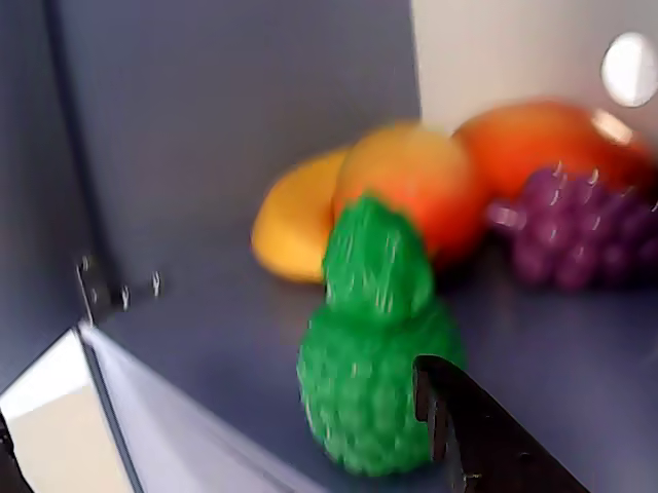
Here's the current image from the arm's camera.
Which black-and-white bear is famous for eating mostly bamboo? The giant panda
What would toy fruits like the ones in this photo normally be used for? They are normally used for pretend play, such as playing kitchen or shop, or for display.
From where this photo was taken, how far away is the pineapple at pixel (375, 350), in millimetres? It's 158 millimeters away.
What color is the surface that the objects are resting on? The objects are resting on a dark bluish surface.
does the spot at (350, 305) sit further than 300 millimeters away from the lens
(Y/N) N
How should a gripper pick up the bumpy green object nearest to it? It should close gently around the wide, rounded lower part so that the object doesn't slip or get squashed.
